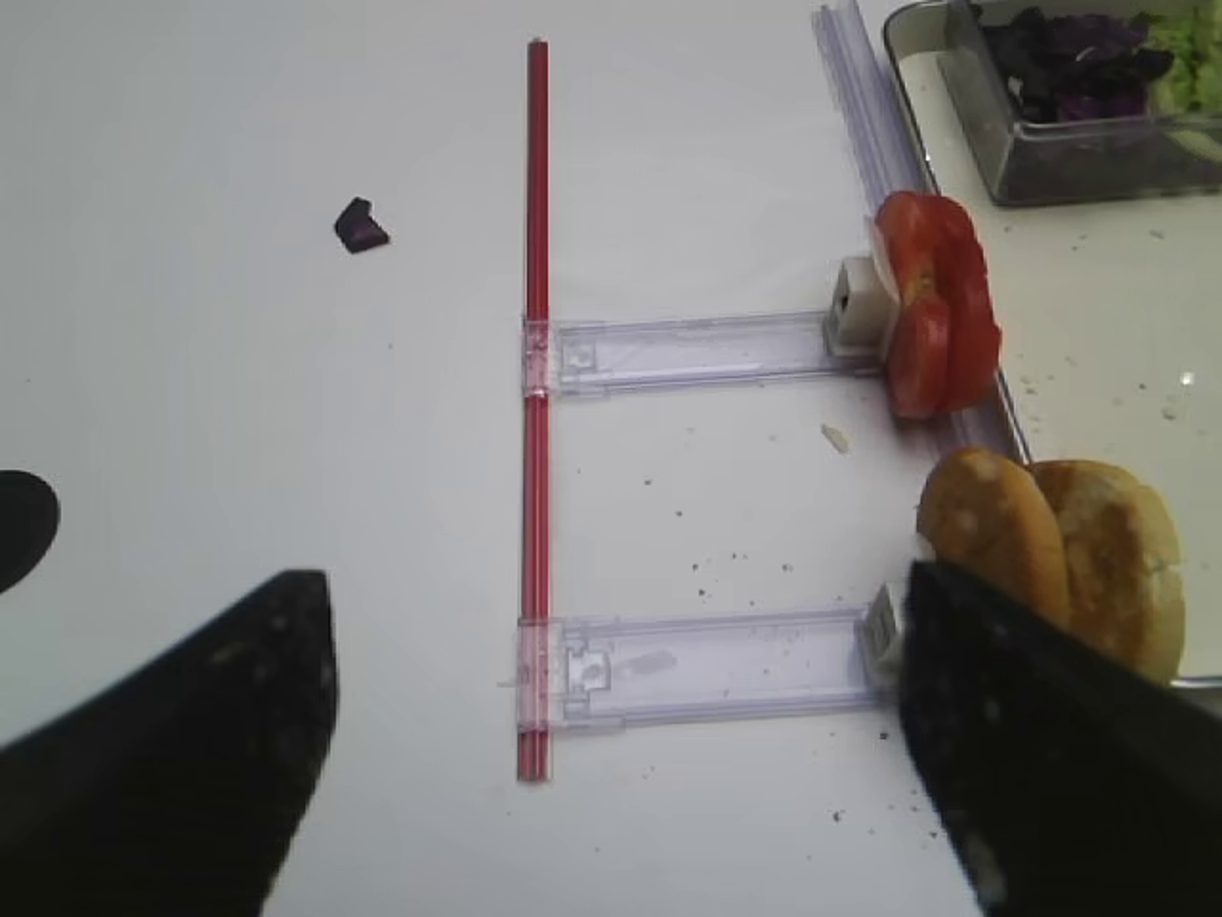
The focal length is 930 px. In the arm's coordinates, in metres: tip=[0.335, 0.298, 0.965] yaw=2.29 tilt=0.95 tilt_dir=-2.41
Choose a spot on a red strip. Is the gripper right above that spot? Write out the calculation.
Red strip: pixel (537, 539)
Where the gripper would land: (625, 870)
Offset right in the picture: about -0.032 m
Offset up in the picture: about 0.116 m
Picture right, in the arm's axes = (cos(yaw), sin(yaw)) = (cos(2.29), sin(2.29)) = (-0.659, 0.752)
Picture up, in the arm's axes = (-sin(yaw), cos(yaw)) = (-0.752, -0.659)
Move = offset right * picture right + offset up * picture up = -0.032 * (-0.659, 0.752) + 0.116 * (-0.752, -0.659) = (-0.066, -0.101) m
New position = tip + move = (0.335, 0.298) + (-0.066, -0.101) = (0.269, 0.197) m
Length of the move = sqrt((-0.066)^2 + (-0.101)^2) = 0.121 m
Lined up (within 0.02 m)? 0.121 >= 0.02, so no
